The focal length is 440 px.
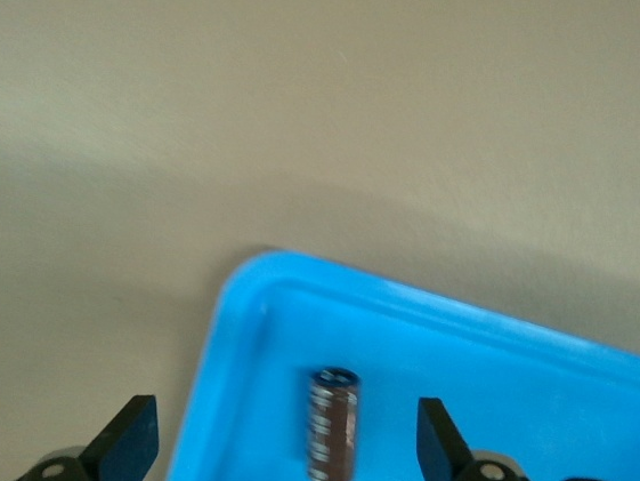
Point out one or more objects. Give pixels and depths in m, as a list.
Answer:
- tray [517, 399]: 0.276 m
- brown electrolytic capacitor [333, 426]: 0.247 m

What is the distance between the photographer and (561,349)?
243 millimetres

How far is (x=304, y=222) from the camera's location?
0.263 m

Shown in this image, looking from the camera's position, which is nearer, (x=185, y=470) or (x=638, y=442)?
(x=185, y=470)

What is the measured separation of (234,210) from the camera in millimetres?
261

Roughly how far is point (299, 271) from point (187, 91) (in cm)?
12.2

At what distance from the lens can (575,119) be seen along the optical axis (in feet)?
0.869

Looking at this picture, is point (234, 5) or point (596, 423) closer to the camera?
point (234, 5)

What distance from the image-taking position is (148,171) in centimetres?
25.7

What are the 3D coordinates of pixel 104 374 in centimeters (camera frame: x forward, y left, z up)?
(26.6, 13.2, -8.2)

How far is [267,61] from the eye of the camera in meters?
0.255

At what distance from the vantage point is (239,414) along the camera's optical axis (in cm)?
26.7

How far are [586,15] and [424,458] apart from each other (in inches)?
10.37

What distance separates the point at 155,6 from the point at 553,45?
0.230m

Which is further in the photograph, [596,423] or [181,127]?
[596,423]

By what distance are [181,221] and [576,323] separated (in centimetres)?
25.1

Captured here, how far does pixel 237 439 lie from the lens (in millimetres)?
269

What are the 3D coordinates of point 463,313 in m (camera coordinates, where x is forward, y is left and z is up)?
(0.239, -0.078, -0.040)
